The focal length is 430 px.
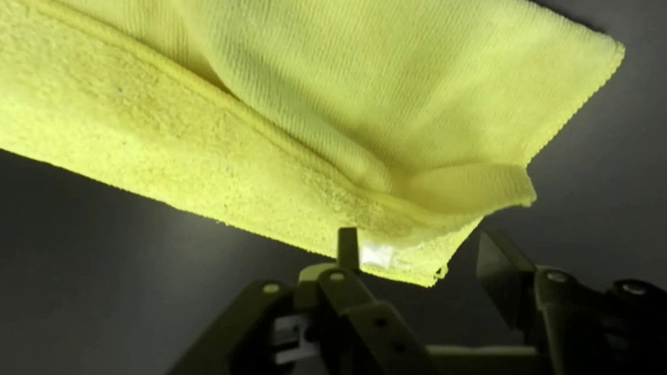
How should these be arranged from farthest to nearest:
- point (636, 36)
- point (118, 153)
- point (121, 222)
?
point (121, 222) > point (118, 153) > point (636, 36)

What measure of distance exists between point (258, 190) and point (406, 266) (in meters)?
0.094

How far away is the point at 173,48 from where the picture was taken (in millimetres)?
184

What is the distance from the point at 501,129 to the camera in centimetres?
19.1

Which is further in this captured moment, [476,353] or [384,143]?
[384,143]

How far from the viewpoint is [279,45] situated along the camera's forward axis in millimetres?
176

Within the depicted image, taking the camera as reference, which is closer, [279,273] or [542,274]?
[542,274]

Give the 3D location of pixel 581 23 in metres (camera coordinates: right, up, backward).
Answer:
(0.099, 0.065, -0.169)

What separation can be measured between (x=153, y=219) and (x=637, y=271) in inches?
11.13

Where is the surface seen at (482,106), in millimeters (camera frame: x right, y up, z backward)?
(66, 36, -188)

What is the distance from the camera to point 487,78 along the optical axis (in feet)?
0.590

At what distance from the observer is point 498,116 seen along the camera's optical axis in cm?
18.8

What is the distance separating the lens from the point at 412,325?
28.8 centimetres

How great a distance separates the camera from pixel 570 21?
16.5 cm

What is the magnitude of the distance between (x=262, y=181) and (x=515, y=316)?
0.404ft

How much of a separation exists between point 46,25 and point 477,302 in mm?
267

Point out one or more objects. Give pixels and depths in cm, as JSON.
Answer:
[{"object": "towel", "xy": [341, 83], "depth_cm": 18.5}]

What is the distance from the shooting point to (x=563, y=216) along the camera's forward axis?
226mm
